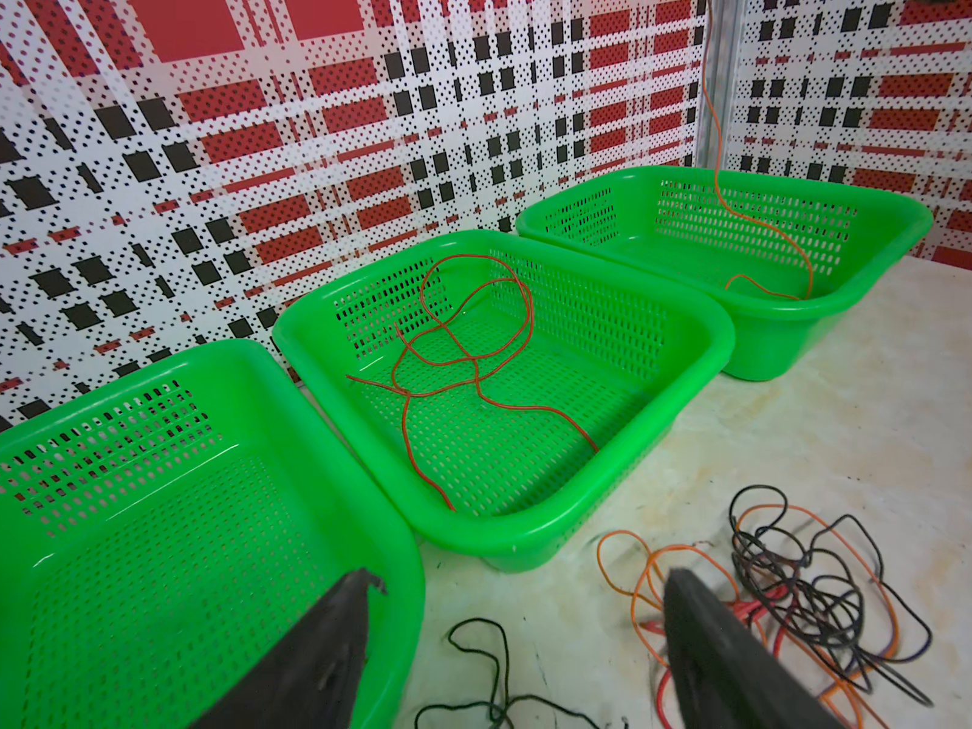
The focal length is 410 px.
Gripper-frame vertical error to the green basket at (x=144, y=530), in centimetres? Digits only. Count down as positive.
18.7

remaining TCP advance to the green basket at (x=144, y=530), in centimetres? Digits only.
19.1

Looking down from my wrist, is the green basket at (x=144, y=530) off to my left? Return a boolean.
true

